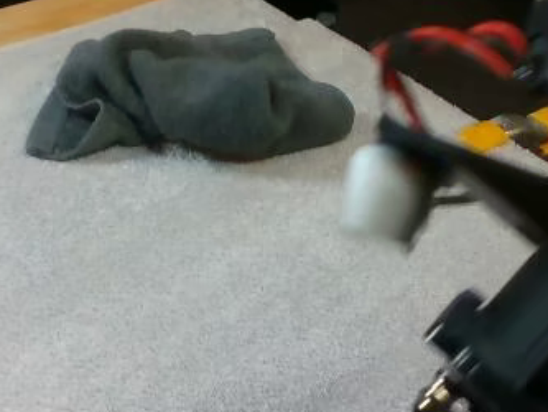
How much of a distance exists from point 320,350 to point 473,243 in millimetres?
153

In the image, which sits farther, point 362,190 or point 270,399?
point 270,399

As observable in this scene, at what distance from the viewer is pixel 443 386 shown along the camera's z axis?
23.3cm

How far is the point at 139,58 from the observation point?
671mm

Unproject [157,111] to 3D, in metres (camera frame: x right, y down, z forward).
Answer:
(-0.074, -0.060, 0.650)

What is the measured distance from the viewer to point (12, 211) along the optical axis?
595mm

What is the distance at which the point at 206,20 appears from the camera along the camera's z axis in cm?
81.7

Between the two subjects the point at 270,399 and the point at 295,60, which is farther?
the point at 295,60

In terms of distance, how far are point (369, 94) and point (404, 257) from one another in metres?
0.188

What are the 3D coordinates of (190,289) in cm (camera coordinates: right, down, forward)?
(-4.7, 4.7, 56.6)

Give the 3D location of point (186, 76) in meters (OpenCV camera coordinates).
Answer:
(-0.056, -0.083, 0.660)

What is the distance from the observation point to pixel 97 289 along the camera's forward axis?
55.5cm

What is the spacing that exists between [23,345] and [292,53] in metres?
0.374

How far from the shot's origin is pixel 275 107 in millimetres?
657

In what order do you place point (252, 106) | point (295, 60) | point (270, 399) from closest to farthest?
point (270, 399), point (252, 106), point (295, 60)

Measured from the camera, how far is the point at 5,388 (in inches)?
19.36

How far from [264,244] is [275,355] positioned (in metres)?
0.092

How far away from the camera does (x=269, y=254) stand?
1.970 ft

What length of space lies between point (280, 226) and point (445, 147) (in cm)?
38.1

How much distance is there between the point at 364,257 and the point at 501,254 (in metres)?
0.094

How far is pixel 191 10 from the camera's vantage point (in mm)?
825

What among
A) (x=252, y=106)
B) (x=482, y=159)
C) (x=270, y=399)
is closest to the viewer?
(x=482, y=159)
